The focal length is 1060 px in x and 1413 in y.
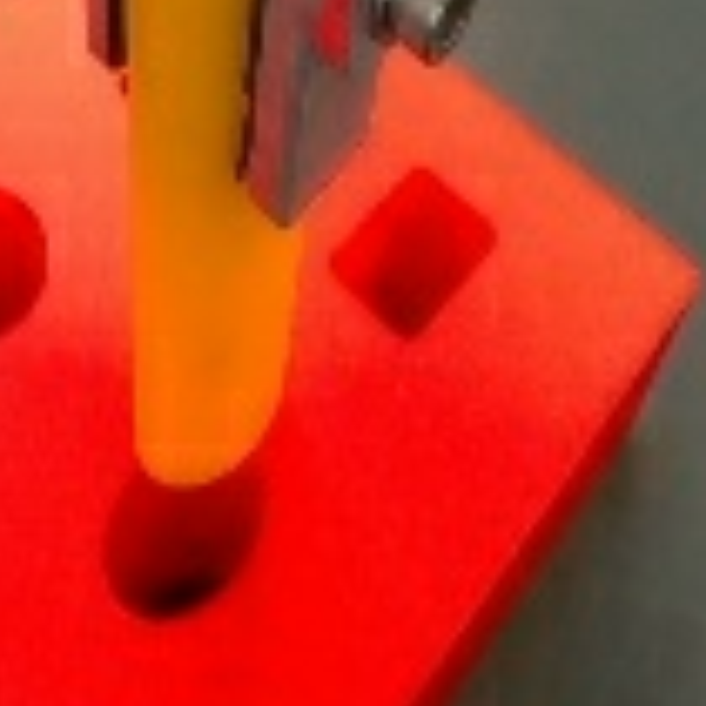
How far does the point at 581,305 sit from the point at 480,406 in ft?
0.110

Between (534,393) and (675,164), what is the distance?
13.6 centimetres

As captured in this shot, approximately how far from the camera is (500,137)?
267mm

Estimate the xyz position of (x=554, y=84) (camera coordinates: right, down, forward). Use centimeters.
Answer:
(6.3, -6.5, 35.4)

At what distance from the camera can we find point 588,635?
0.266m

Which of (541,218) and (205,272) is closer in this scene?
(205,272)

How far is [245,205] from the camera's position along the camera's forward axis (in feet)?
0.486

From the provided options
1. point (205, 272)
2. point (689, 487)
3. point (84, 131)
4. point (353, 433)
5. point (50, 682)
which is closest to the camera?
point (205, 272)

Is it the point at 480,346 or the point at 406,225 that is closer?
the point at 480,346

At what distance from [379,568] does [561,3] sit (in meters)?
0.215

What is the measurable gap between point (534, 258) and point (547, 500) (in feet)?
0.157

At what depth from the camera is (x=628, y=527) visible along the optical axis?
0.281 m

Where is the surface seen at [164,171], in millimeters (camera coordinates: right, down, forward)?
(-26, -19, 142)

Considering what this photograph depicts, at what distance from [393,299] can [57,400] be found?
0.097 meters

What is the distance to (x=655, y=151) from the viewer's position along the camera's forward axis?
0.347 meters

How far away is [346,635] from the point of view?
0.660 feet

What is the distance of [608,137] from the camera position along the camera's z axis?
34.6 centimetres

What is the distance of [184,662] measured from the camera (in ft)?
0.631

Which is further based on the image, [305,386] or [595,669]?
[595,669]

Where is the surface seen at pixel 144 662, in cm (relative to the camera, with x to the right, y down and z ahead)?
(-3.8, 4.2, 19.1)

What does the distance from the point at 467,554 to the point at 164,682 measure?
0.062m

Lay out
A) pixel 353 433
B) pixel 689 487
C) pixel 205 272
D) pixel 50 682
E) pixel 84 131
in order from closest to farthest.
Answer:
pixel 205 272 → pixel 50 682 → pixel 353 433 → pixel 84 131 → pixel 689 487

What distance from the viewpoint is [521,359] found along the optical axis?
23.7 centimetres
